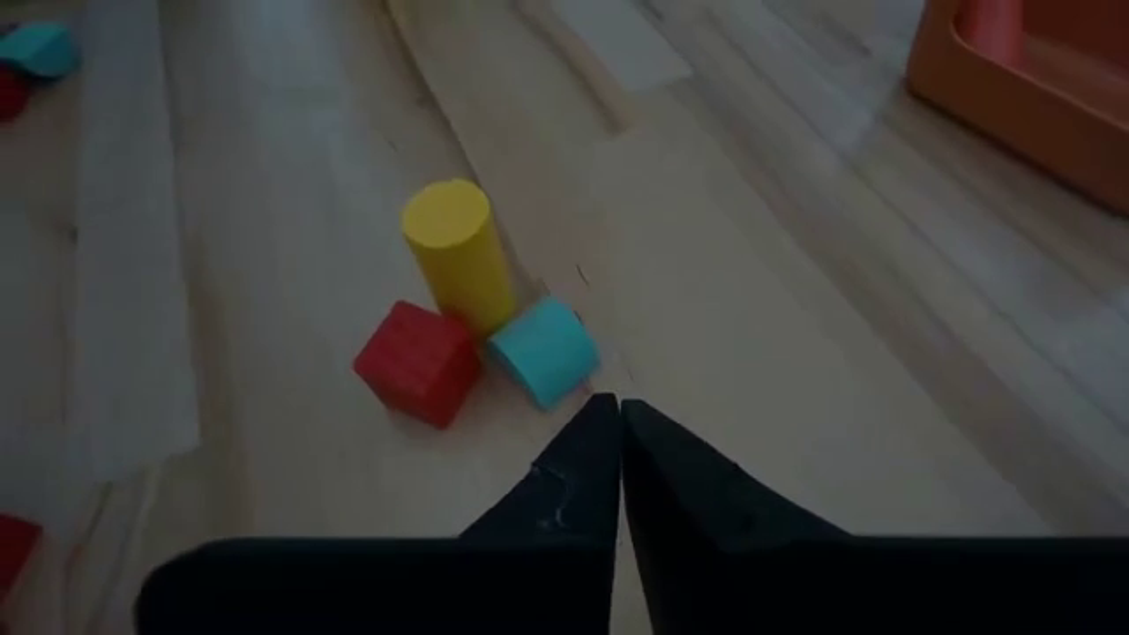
In image terms, the vertical direction the yellow cylinder must move to reach the light blue block located at (542, 346) is down.
Along the image's vertical axis, the red cube located at (417, 364) is displaced from the yellow cylinder in this direction: down.
